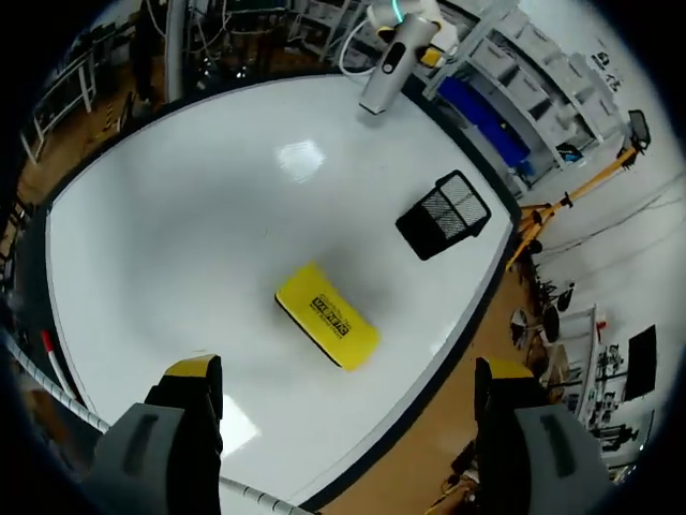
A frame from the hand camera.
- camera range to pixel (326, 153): 317 millimetres.
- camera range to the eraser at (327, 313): 213 millimetres.
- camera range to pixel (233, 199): 243 millimetres.
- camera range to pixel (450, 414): 1073 millimetres.
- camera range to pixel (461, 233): 237 millimetres.
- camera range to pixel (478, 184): 465 millimetres.
